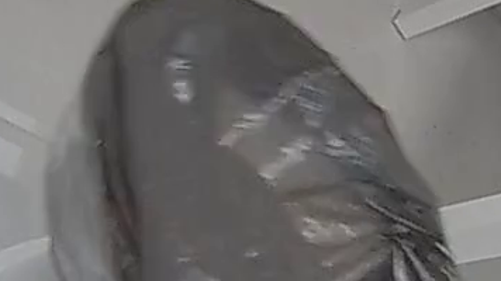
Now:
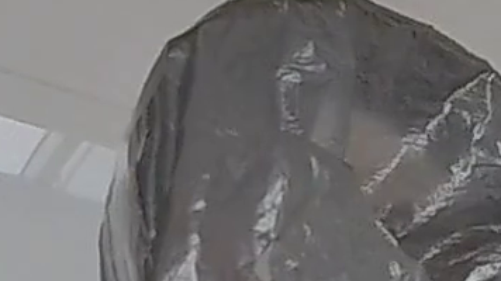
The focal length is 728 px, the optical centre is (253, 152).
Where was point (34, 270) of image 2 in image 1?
out of view
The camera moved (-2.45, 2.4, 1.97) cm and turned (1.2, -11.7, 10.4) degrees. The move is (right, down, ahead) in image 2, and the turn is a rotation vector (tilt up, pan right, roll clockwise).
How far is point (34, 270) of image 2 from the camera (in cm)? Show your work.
Match in image 1: out of view, so can't triangulate
Depth by eye: about 37.0 cm
